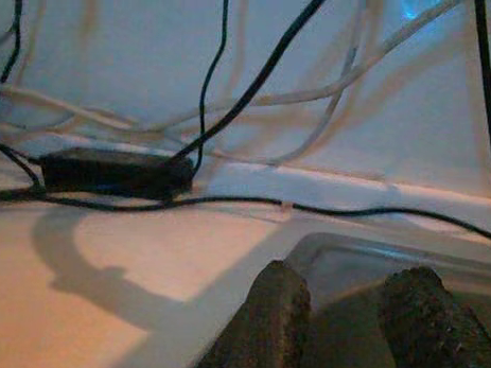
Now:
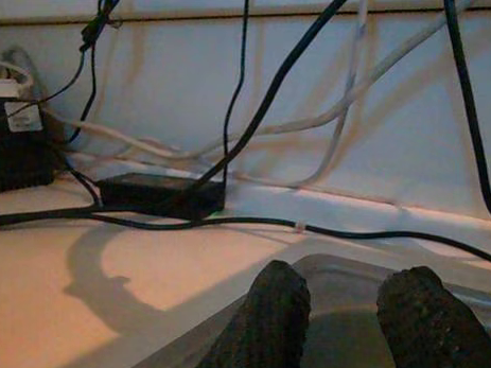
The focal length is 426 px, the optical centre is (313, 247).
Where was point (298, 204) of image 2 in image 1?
[280, 181]
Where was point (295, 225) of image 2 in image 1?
[281, 204]
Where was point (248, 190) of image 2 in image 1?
[221, 167]
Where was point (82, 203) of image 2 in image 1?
[15, 182]
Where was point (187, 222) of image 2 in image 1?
[157, 202]
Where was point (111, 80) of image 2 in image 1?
[44, 37]
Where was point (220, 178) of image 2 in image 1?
[195, 155]
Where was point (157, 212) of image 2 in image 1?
[119, 192]
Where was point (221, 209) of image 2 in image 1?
[192, 188]
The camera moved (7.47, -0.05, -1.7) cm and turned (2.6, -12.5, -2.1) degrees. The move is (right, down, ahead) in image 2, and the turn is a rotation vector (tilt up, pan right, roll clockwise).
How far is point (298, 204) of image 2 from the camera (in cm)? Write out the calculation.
Same point in image 1: (280, 181)
Lens distortion: small
Corrected for the turn = (280, 181) rotated by (-2.6, 12.5, 2.1) degrees = (375, 201)
Shift in x = 375 - 298 = 77 px
Pixels from centre = 375 - 313 = 62 px
Depth = (focal length × move right - pixels from centre × move ahead) / shift = (426 × 7.47 - 62 × (-1.7)) / 77 = (3182.22 - (-105.4)) / 77 = 3287.62 / 77 = 42.7 cm
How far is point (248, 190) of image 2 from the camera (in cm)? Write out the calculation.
Same point in image 1: (221, 167)
Lens distortion: small
Corrected for the turn = (221, 167) rotated by (-2.6, 12.5, 2.1) degrees = (318, 187)
Shift in x = 318 - 248 = 70 px
Pixels from centre = 318 - 313 = 5 px
Depth = (focal length × move right - pixels from centre × move ahead) / shift = (426 × 7.47 - 5 × (-1.7)) / 70 = (3182.22 - (-8.5)) / 70 = 3190.72 / 70 = 45.6 cm
